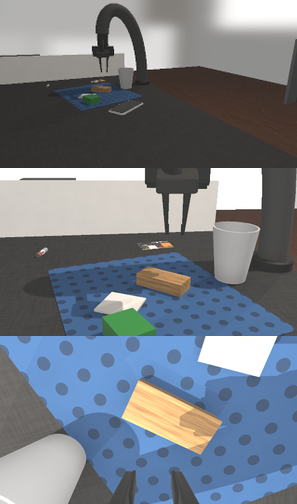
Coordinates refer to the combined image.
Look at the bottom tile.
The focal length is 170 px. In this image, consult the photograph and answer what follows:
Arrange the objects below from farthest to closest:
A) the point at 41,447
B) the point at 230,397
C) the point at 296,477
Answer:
the point at 296,477 > the point at 230,397 > the point at 41,447

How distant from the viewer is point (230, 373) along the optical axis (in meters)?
0.17

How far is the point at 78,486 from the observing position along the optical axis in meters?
0.23

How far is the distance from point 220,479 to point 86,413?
0.18m

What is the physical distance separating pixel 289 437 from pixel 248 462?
5.2cm

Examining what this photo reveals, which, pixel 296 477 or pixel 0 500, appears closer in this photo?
pixel 0 500

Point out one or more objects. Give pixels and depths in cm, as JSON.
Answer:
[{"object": "block", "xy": [171, 416], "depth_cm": 16.7}, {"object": "cup", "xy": [41, 471], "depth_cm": 13.4}]

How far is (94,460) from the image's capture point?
8.35 inches

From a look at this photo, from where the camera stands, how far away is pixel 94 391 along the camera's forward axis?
0.604 ft

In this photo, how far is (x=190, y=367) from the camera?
0.17 m

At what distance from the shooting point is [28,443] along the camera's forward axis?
210mm

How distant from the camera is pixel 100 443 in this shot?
0.20 metres

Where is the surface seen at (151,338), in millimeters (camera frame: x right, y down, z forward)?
(4, -79, 165)

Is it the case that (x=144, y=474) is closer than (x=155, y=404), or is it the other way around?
(x=155, y=404)

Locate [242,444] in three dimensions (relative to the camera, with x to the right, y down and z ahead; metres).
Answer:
(0.109, 0.029, 0.198)

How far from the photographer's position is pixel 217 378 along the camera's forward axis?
0.575 ft

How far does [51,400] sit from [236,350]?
0.20m

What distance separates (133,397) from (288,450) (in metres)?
0.19
